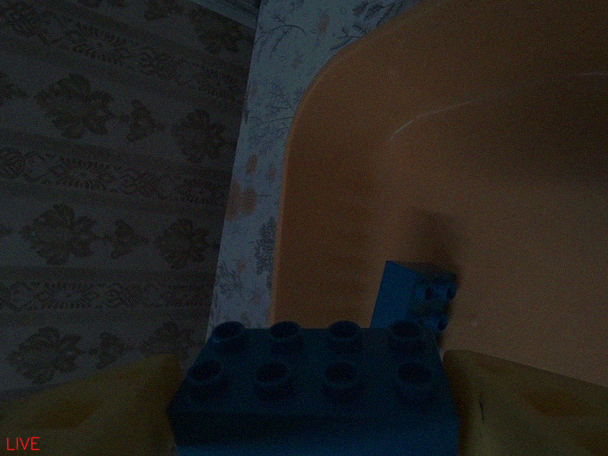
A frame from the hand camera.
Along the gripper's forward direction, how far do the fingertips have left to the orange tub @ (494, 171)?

97 millimeters

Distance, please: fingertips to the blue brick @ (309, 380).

9 millimeters

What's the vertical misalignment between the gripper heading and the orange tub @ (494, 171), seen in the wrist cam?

Up by 23 millimeters

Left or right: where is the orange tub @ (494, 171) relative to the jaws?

Right

